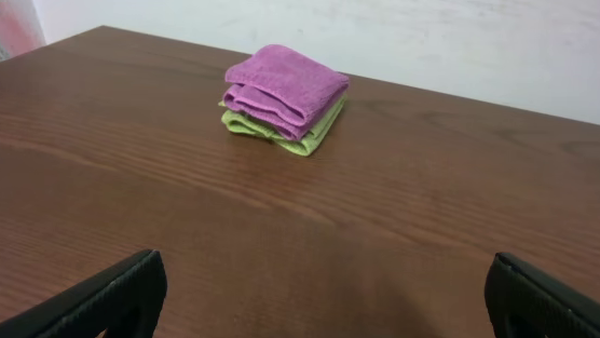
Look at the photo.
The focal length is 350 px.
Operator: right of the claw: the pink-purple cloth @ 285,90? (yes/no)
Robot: no
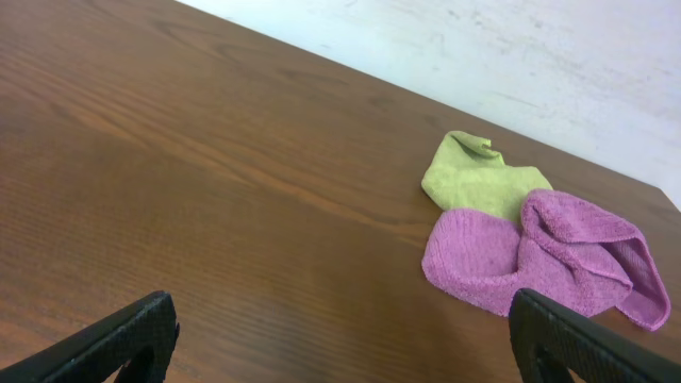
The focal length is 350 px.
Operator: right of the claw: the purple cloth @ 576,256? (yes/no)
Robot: yes
